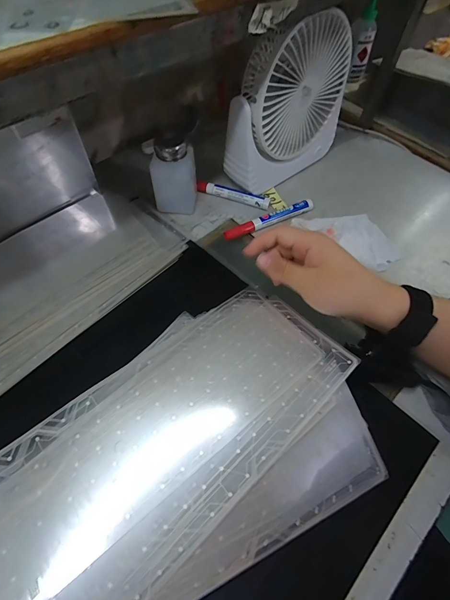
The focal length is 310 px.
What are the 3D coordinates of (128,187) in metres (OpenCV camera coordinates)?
(-0.148, -0.172, 0.477)

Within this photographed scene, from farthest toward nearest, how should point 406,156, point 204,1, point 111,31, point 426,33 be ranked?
point 426,33
point 406,156
point 204,1
point 111,31

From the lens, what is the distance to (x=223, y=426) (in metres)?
0.27

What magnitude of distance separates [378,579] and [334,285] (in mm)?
239

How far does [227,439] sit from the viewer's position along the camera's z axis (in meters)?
0.26

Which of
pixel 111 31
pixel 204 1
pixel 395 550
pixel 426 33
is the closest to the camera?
pixel 111 31

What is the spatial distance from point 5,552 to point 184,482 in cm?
13.1

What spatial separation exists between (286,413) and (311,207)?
11.98 inches

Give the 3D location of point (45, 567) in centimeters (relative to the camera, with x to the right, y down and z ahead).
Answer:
(-12.6, 18.8, 22.2)

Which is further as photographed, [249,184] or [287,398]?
[249,184]

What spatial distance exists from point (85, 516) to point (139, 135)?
1.964ft

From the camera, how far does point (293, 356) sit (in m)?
0.30

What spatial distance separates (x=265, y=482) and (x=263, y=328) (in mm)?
137

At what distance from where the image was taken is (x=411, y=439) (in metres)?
0.30

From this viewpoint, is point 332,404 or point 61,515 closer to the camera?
point 61,515

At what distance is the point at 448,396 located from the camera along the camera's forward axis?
0.993 feet

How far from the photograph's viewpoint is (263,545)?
24.0 centimetres

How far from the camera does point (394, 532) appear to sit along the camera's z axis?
26.3 centimetres

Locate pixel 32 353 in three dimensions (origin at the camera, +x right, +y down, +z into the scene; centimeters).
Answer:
(-20.2, 5.6, 33.1)

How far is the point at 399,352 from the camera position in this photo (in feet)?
0.97

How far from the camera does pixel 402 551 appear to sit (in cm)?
25.7

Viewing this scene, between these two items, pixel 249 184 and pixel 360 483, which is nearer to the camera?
pixel 360 483

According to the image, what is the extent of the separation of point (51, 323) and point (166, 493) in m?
0.21
